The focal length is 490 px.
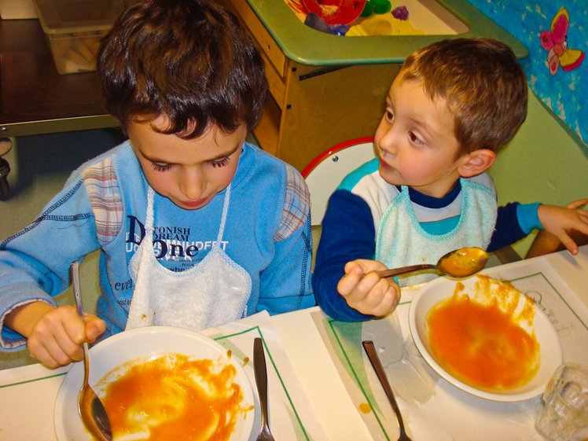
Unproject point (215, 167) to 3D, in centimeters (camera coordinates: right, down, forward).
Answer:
(-14, -10, 89)

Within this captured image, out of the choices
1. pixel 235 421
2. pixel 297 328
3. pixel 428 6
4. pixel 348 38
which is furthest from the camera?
pixel 428 6

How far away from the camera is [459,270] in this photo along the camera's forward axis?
3.48ft

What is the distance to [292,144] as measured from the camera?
219 centimetres

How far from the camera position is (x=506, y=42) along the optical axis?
6.48ft

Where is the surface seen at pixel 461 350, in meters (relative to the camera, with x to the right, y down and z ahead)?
(0.33, 0.26, 0.97)

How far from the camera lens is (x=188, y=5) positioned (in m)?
0.84

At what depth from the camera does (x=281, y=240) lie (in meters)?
1.15

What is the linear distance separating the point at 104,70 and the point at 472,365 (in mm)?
869

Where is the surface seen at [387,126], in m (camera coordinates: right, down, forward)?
(0.22, -0.22, 1.13)

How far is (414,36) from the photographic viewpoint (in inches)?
77.9

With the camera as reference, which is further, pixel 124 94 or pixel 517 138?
pixel 517 138

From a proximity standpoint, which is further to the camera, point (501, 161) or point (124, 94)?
point (501, 161)

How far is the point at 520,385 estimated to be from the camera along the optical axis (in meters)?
0.92

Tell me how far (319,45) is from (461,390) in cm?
136

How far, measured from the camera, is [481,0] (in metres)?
2.20

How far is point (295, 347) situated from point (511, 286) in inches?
20.5

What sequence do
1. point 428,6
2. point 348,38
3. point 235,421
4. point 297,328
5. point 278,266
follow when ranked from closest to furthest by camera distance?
point 235,421 → point 297,328 → point 278,266 → point 348,38 → point 428,6

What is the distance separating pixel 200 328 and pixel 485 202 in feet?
2.77

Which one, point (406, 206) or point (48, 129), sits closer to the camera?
point (406, 206)

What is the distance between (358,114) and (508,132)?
1107 millimetres

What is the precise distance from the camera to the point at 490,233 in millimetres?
1396

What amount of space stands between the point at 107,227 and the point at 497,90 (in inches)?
34.7
